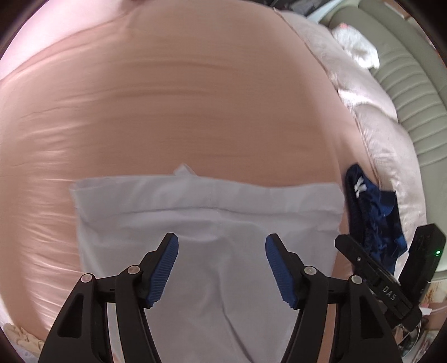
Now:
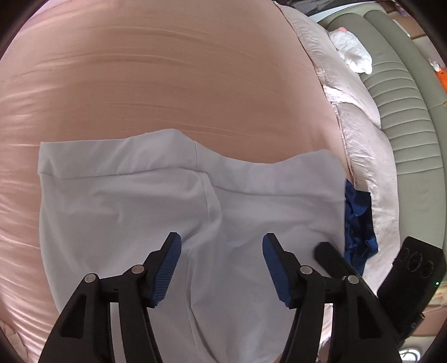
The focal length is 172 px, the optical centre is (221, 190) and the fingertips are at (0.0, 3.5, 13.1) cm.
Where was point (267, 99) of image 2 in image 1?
[288, 116]
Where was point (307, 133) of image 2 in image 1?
[330, 143]
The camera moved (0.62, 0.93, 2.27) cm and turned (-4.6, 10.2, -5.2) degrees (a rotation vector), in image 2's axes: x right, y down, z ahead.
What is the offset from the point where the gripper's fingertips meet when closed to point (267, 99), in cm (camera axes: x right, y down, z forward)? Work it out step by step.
Match in image 1: (288, 116)
Lens distortion: too large to triangulate
Depth by eye ~ 25.0 cm
Right of the camera ~ 7.5 cm
Down from the camera ~ -15.0 cm
From the fingertips = (right, down, depth) - fingertips = (7.5, -15.0, 25.0) - (0.0, 3.5, 13.1) = (7.5, -18.5, 11.9) cm
Between the fingers? no
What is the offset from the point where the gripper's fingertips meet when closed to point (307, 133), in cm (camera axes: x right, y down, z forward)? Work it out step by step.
Match in image 1: (330, 143)
Lens distortion: too large to triangulate
Depth by eye ~ 28.7 cm
Right of the camera ~ 16.3 cm
Down from the camera ~ -10.9 cm
From the fingertips = (right, down, depth) - fingertips = (16.3, -10.9, 28.7) - (0.0, 3.5, 13.1) = (16.3, -14.4, 15.6) cm
Between the fingers? no
